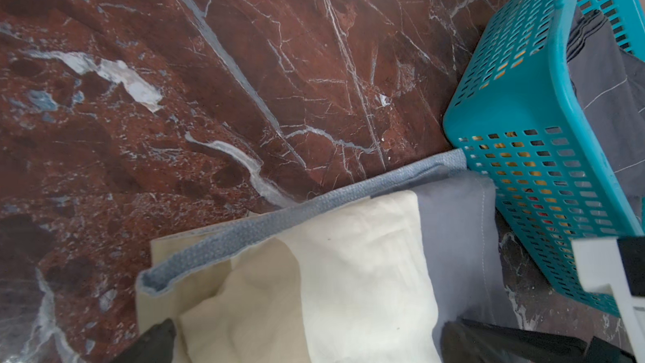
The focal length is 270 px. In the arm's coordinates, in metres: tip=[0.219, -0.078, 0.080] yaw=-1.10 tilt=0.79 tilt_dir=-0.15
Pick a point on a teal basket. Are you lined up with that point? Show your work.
Teal basket: at (516, 123)
Spot straight below the gripper: (241, 293)
Gap right in the picture ≈ 0.181 m
Gap up in the picture ≈ 0.104 m
Picture right, in the arm's axes = (cos(yaw), sin(yaw)) = (cos(-1.10), sin(-1.10)) = (0.454, -0.891)
Picture up, in the arm's axes = (-sin(yaw), cos(yaw)) = (0.891, 0.454)
Move = gap right × picture right + gap up × picture up = 0.181 × (0.454, -0.891) + 0.104 × (0.891, 0.454) = (0.175, -0.114) m
Goal = tip + move = (0.219, -0.078) + (0.175, -0.114) = (0.394, -0.192) m
Length of the move = √(0.175² + (-0.114)²) = 0.209 m
Lined up (within 0.02 m)? 0.209 ≥ 0.02, so no
